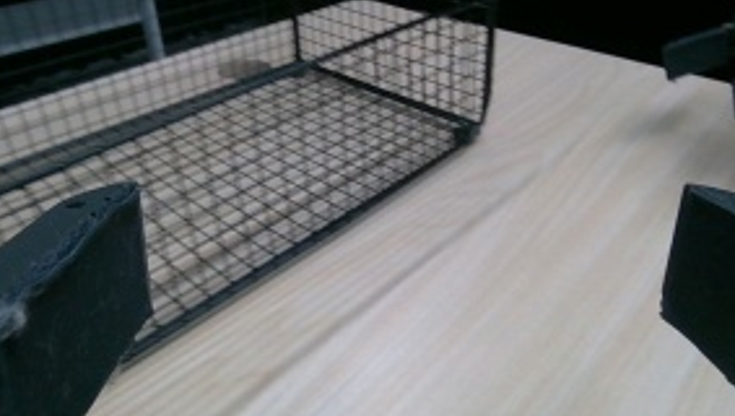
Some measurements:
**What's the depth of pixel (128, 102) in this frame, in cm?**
About 46.1 centimeters from the camera.

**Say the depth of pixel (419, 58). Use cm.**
It's 54.6 centimeters away.

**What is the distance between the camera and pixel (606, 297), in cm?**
Roughly 27.5 centimeters from the viewpoint.

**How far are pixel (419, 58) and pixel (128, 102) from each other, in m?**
roughly 0.271 meters

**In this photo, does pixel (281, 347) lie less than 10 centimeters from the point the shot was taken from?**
No.

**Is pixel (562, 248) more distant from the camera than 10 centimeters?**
Yes.

